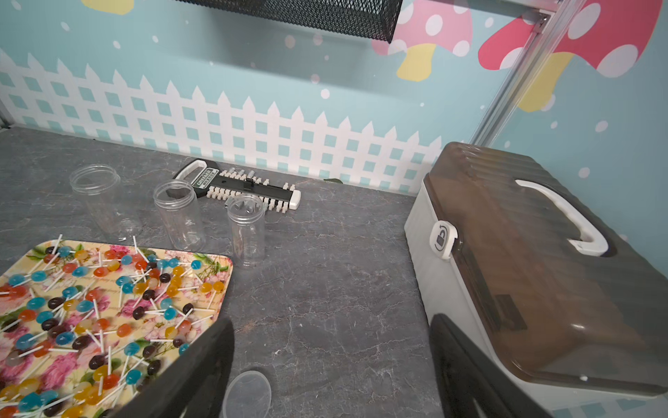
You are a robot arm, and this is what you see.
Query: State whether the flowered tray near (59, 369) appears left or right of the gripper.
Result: My answer: left.
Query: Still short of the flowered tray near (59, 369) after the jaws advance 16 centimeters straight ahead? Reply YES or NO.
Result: NO.
